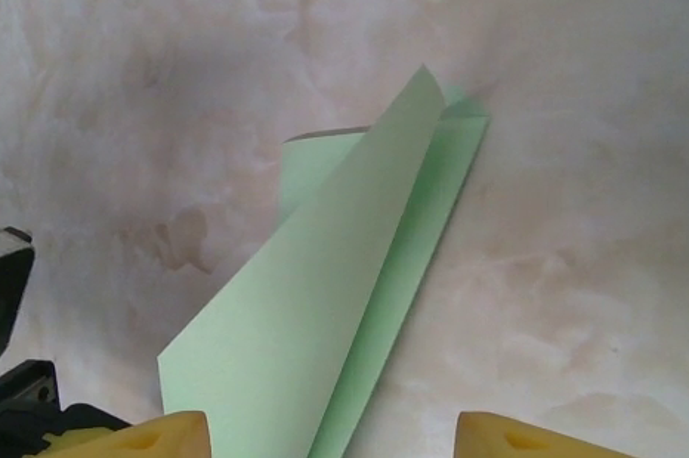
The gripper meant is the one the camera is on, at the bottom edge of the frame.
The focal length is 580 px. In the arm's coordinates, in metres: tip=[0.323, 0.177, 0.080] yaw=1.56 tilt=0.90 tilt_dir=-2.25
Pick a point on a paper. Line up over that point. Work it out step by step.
Paper: pixel (327, 288)
Going straight down, the gripper lands at: (529, 377)
Offset right in the picture ≈ -0.034 m
Offset up in the picture ≈ 0.022 m
Picture right, in the arm's axes = (cos(yaw), sin(yaw)) = (cos(1.56), sin(1.56)) = (0.011, 1.000)
Picture up, in the arm's axes = (-sin(yaw), cos(yaw)) = (-1.000, 0.011)
Move = offset right * picture right + offset up * picture up = -0.034 * (0.011, 1.000) + 0.022 * (-1.000, 0.011) = (-0.022, -0.034) m
Goal = tip + move = (0.323, 0.177) + (-0.022, -0.034) = (0.301, 0.143) m
Distance to move = sqrt((-0.022)^2 + (-0.034)^2) = 0.040 m
Lined up to begin with (within 0.02 m)? 0.040 >= 0.02, so no
